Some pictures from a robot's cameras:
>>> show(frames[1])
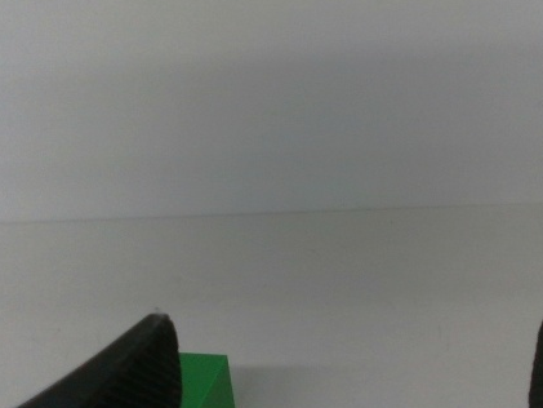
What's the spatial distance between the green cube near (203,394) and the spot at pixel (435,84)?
about 398mm
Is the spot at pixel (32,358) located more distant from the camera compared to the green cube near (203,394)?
yes
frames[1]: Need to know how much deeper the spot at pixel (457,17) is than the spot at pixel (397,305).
about 83mm
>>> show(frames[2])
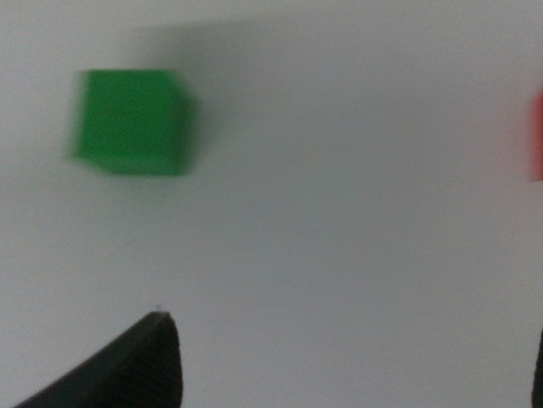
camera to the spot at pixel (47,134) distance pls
about 385mm
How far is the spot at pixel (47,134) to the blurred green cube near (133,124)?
about 88mm
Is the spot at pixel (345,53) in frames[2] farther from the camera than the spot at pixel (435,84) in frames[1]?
no
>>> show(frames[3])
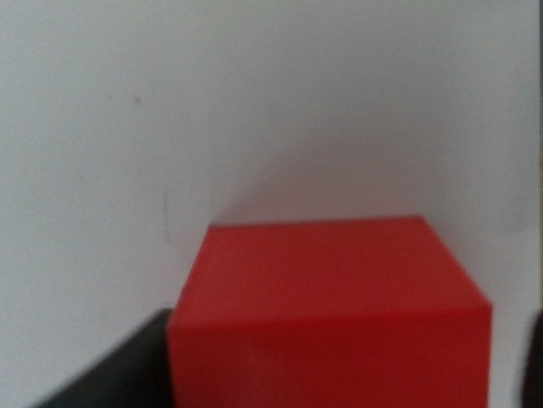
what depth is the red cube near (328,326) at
about 93mm
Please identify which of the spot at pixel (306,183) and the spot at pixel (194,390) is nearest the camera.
the spot at pixel (194,390)
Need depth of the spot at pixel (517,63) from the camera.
about 137mm
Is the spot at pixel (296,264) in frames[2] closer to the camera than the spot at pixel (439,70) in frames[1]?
yes
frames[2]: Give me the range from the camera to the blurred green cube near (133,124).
about 327mm
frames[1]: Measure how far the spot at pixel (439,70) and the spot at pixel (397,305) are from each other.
about 251mm
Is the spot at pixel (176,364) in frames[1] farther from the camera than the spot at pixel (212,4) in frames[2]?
no
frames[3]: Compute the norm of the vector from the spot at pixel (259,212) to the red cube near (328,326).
about 56mm
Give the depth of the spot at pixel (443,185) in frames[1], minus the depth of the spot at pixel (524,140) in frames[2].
286mm
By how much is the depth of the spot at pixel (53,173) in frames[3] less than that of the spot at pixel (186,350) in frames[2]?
212mm
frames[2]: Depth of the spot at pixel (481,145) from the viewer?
about 347mm
